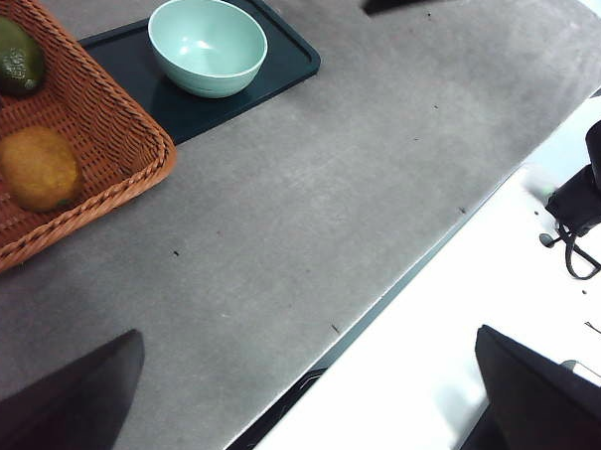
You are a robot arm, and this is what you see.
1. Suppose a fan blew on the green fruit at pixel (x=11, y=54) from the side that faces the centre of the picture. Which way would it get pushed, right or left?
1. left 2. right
1
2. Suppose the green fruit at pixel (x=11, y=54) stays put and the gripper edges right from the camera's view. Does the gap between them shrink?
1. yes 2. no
2
